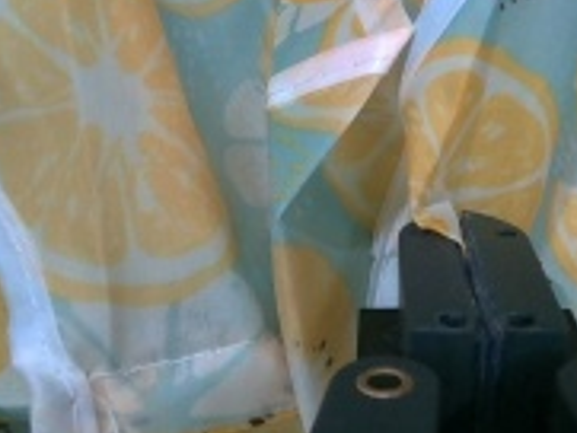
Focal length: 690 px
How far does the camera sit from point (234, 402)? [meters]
0.098 meters.
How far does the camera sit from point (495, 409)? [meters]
0.075 meters.
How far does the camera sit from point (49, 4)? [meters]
0.108 meters.
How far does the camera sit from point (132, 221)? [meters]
0.095 meters.
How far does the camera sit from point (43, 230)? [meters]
0.095 meters.
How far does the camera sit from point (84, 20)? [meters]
0.103 meters.
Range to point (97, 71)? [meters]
0.096 meters.
